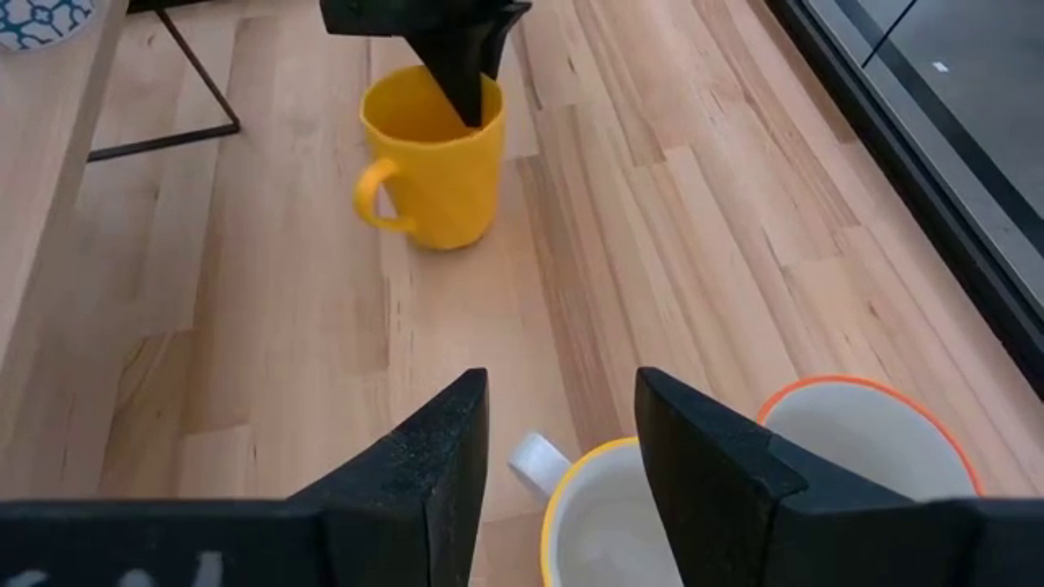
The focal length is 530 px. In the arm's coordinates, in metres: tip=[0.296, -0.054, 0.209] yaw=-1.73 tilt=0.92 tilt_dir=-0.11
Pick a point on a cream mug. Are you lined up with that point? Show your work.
Cream mug: at (612, 520)
Going straight down, the gripper lands at: (565, 499)
Error right in the image ≈ 0.027 m
Error up in the image ≈ 0.007 m (measured parallel to the ground, though from here the point appears below the landing spot)
Image right, in the arm's axes = (cos(yaw), sin(yaw)) = (cos(-1.73), sin(-1.73)) = (-0.159, -0.987)
Image up, in the arm's axes = (-sin(yaw), cos(yaw)) = (0.987, -0.159)
Move = error right * image right + error up * image up = 0.027 * (-0.159, -0.987) + 0.007 * (0.987, -0.159) = (0.003, -0.028) m
Goal = tip + move = (0.296, -0.054) + (0.003, -0.028) = (0.299, -0.082) m
Length of the move = sqrt(0.003^2 + (-0.028)^2) = 0.028 m
Lined up (within 0.02 m)? 0.028 >= 0.02, so no
